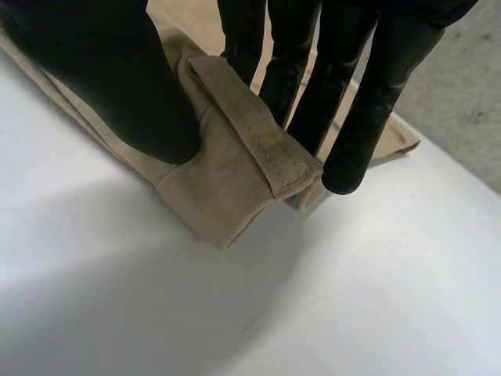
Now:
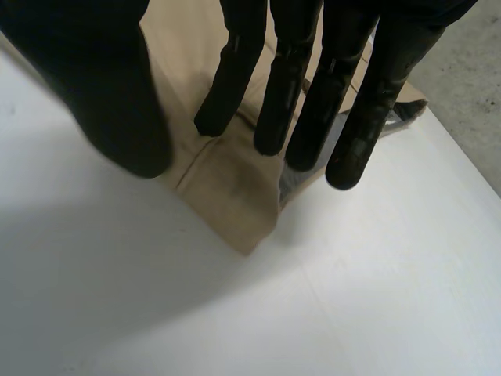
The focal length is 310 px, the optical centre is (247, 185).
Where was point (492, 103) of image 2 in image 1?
[479, 113]
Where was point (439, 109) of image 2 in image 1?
[427, 128]
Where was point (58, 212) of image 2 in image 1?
out of view
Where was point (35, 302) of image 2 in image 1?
out of view
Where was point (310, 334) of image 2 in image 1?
out of view
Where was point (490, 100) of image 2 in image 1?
[476, 111]
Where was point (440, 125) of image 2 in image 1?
[433, 145]
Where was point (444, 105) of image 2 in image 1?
[431, 123]
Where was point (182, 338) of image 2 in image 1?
out of view
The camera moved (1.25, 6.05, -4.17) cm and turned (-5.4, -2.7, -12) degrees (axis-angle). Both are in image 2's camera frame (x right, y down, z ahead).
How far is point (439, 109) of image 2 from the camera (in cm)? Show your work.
In image 1: (427, 128)
Lens distortion: small
Corrected for the turn = (427, 128) rotated by (5.4, 2.7, 12) degrees = (462, 138)
Disparity in y = 138 - 109 = 29 px
Pixels from centre = 138 - 185 = -47 px
Depth = (focal length × move down - pixels from centre × move ahead) / disparity = (310 × 6.05 - (-47) × (-4.17)) / 29 = (1875.5 - 195.99) / 29 = 1679.51 / 29 = 57.9 cm
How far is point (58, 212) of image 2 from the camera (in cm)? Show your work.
In image 1: out of view, so can't triangulate
Depth by eye ≈ 21.7 cm
